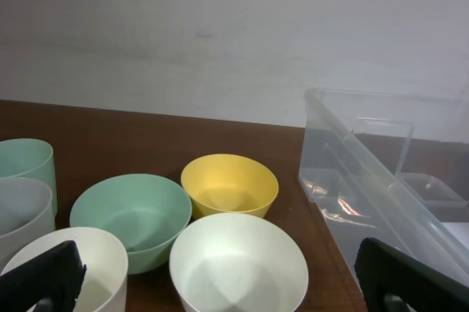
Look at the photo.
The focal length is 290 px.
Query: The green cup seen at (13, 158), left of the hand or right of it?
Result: left
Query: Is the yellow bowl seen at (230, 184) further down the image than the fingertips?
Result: nope
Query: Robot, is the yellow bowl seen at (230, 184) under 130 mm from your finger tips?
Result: nope
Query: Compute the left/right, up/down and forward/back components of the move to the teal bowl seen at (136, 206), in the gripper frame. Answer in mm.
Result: left: 104 mm; down: 138 mm; forward: 213 mm
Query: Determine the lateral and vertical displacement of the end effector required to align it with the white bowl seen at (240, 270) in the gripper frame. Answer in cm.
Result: right: 1.8 cm; down: 15.9 cm
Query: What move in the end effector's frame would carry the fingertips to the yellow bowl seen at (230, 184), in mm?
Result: right: 12 mm; down: 148 mm; forward: 277 mm
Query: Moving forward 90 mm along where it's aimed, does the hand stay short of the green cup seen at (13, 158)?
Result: yep
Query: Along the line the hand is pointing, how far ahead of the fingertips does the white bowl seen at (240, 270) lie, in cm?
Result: ~13.5 cm
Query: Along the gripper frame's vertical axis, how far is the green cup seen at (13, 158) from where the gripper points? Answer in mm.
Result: down: 69 mm
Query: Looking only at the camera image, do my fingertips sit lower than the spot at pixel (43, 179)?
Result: yep
